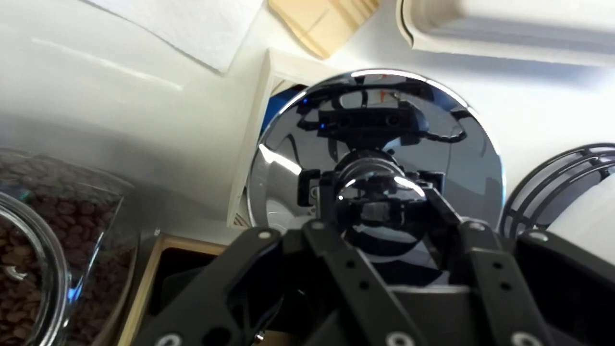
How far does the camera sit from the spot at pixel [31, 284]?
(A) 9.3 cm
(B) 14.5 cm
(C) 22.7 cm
C
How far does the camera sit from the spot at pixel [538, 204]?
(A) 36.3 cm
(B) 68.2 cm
A
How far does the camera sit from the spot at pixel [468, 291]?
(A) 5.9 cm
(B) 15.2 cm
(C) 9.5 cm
C
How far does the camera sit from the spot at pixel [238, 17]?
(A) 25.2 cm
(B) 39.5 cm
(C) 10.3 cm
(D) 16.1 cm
A
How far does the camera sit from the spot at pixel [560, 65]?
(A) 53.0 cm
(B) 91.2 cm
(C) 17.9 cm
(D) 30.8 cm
D
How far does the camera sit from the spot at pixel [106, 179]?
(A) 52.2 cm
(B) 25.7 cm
B
